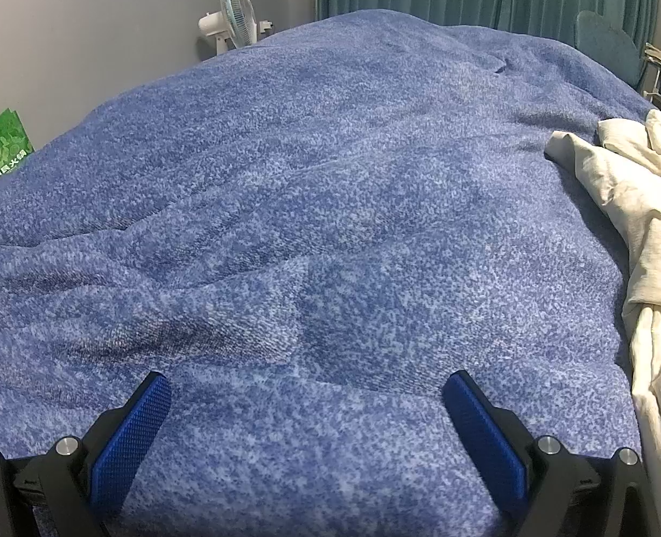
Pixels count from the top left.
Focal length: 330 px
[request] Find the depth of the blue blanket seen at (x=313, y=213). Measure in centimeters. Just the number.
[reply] 15.3
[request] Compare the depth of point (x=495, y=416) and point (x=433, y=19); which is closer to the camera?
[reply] point (x=495, y=416)
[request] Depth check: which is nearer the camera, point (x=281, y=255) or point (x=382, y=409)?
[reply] point (x=382, y=409)
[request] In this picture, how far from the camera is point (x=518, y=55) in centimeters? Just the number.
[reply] 50.7
